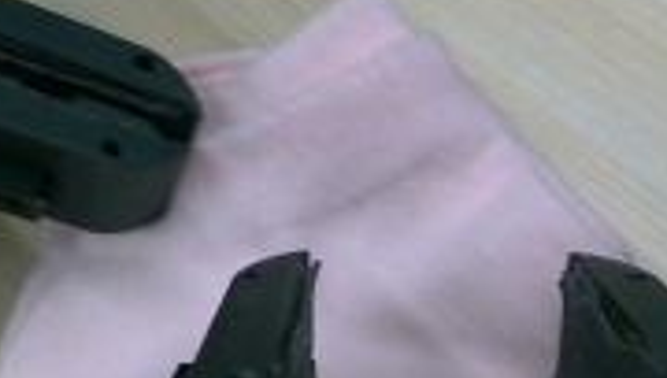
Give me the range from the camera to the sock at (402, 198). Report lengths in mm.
around 131 mm

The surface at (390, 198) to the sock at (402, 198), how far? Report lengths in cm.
around 0.2 cm

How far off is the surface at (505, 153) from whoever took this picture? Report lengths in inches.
around 5.4 in

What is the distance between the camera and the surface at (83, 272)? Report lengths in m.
around 0.141 m

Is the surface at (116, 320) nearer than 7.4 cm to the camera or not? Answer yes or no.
no

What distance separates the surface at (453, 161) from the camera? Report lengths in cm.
around 13.4 cm

